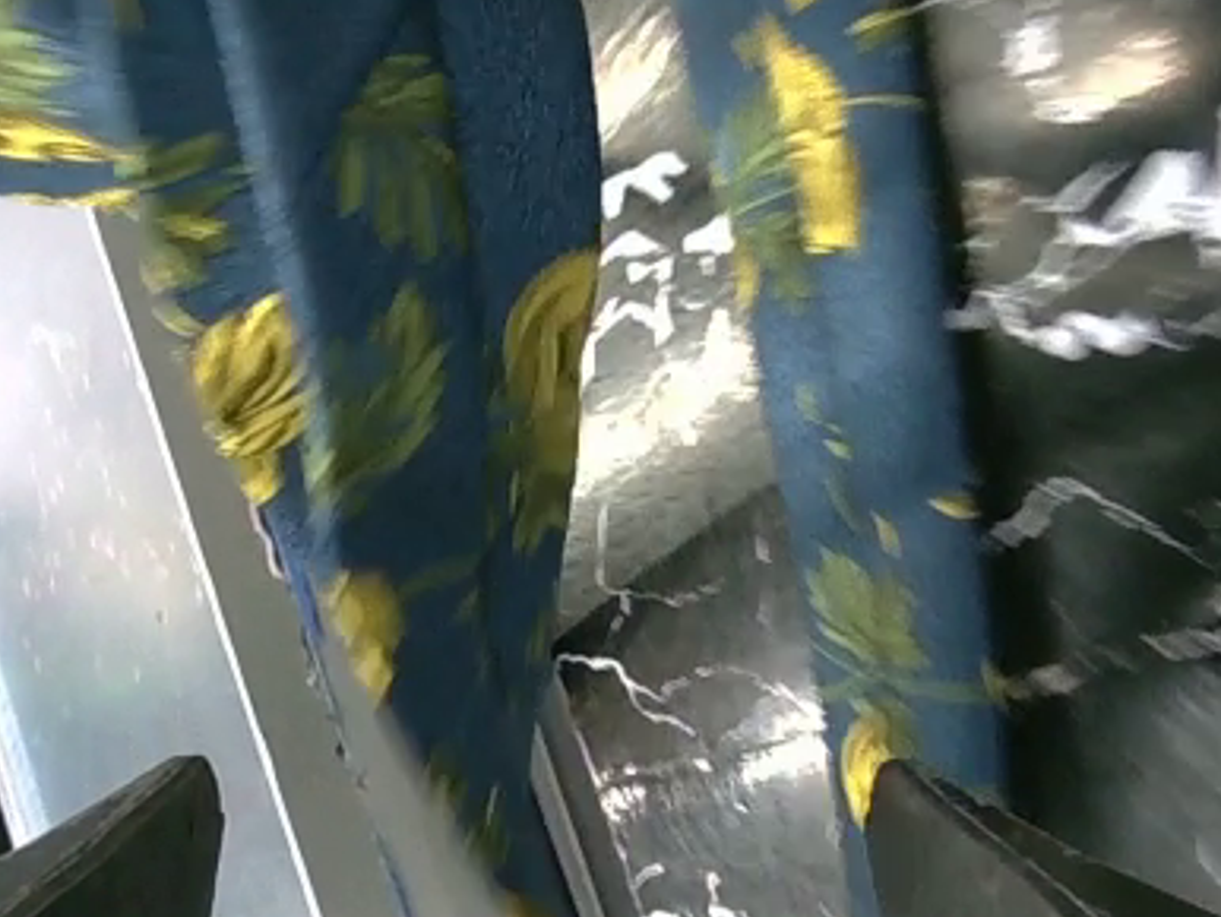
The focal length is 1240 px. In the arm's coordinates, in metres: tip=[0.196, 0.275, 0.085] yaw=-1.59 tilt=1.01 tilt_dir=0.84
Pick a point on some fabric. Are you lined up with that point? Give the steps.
Fabric: pixel (308, 58)
Spot straight below the gripper: (905, 660)
Offset right in the picture ~ 0.006 m (measured in the arm's xy plane; from this camera angle, the point appears left of the landing spot)
Offset up in the picture ~ 0.077 m
Picture right, in the arm's axes = (cos(yaw), sin(yaw)) = (cos(-1.59), sin(-1.59)) = (-0.019, -1.000)
Picture up, in the arm's axes = (-sin(yaw), cos(yaw)) = (1.000, -0.019)
Move = offset right * picture right + offset up * picture up = 0.006 * (-0.019, -1.000) + 0.077 * (1.000, -0.019) = (0.077, -0.007) m
Goal = tip + move = (0.196, 0.275) + (0.077, -0.007) = (0.273, 0.268) m
Length of the move = sqrt(0.077**2 + (-0.007)**2) = 0.077 m
Lined up (within 0.02 m)? 0.077 >= 0.02, so no
